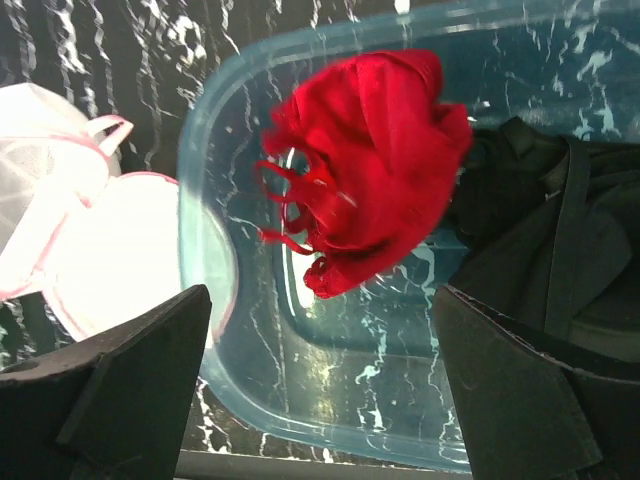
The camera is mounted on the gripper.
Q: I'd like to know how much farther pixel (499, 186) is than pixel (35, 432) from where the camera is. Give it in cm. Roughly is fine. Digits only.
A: 17
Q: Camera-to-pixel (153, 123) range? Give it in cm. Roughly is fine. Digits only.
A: 35
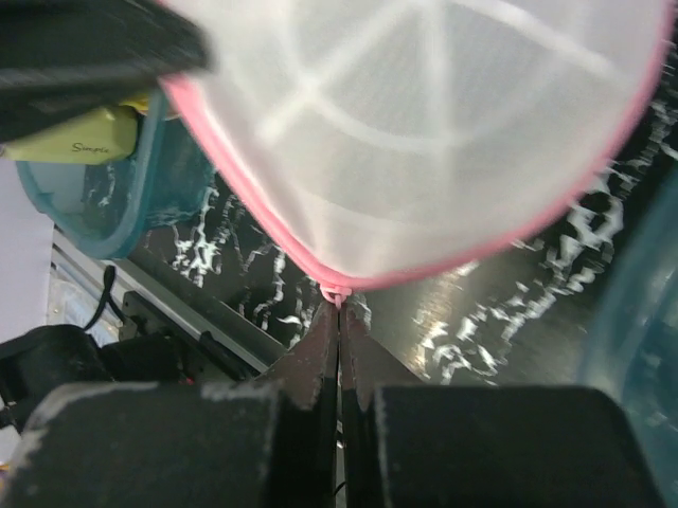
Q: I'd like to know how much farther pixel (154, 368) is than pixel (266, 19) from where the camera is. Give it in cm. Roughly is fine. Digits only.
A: 25
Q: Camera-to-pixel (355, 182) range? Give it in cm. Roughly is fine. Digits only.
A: 13
